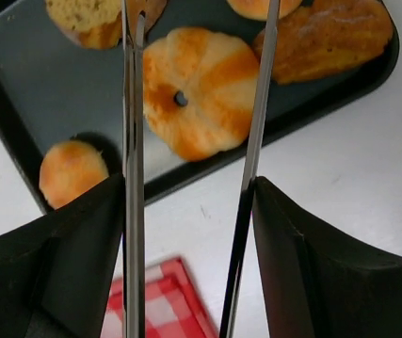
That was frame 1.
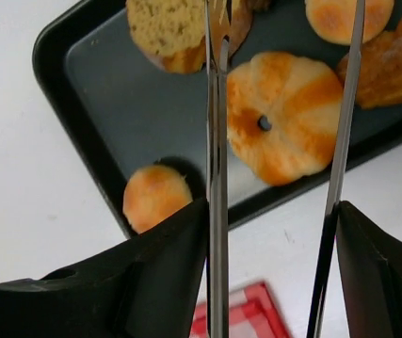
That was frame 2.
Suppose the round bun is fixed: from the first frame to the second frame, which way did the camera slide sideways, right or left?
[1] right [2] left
[2]
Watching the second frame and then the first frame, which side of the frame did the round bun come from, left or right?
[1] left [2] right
[2]
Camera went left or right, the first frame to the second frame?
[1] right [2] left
[2]
